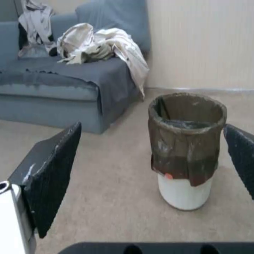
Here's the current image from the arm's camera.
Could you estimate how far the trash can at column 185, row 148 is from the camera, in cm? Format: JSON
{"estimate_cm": 49.7}
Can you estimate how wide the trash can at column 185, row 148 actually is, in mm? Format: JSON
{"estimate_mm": 211}
